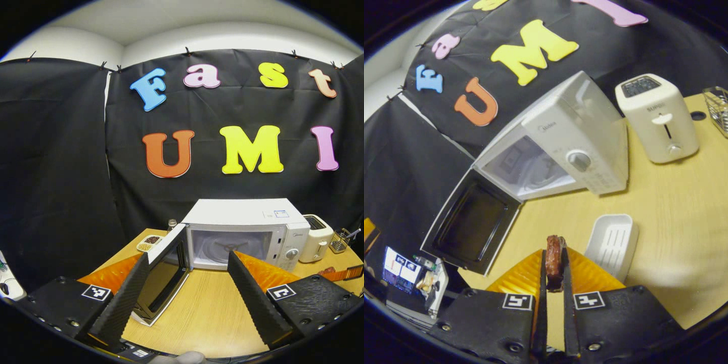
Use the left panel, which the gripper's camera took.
Q: What's the z-distance of the white microwave oven at (246, 227) from the camera? Measure in centimeters. Number only.
A: 42.8
Q: Does pixel (278, 149) lie farther from the camera than pixel (164, 305)?
A: yes
Q: For this image, determine the depth of pixel (208, 88). Measure in centimeters. Number only.
A: 81.4
Q: Pixel (166, 172) vs pixel (192, 242): is the first one nearer the camera?
A: no
Q: In terms of distance from the camera, by what margin does pixel (229, 192) exceed pixel (133, 284)? Measure in centimeters. Number only.
A: 77.8
Q: I'd like to know the distance between the white microwave oven at (246, 227) and pixel (192, 242). Measure in centimeters. Number only.
A: 18.7
